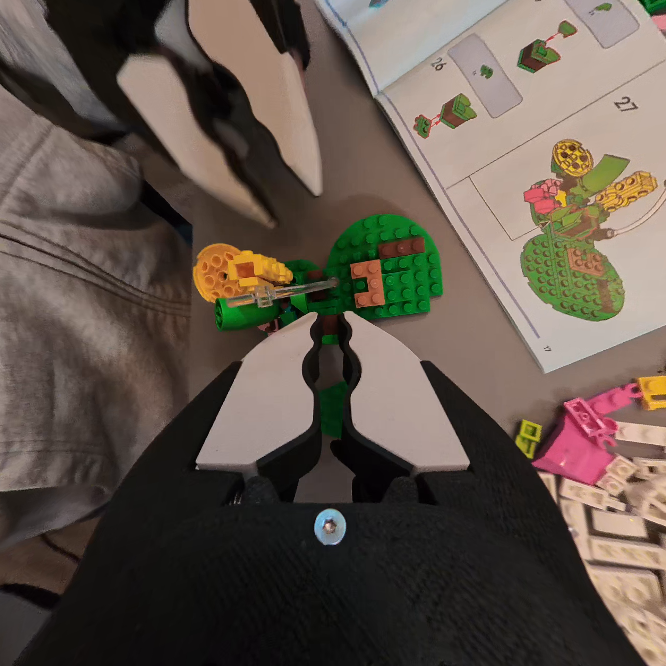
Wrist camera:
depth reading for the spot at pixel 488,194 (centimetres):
15.5
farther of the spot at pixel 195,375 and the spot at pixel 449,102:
spot at pixel 195,375
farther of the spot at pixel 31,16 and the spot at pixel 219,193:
spot at pixel 31,16
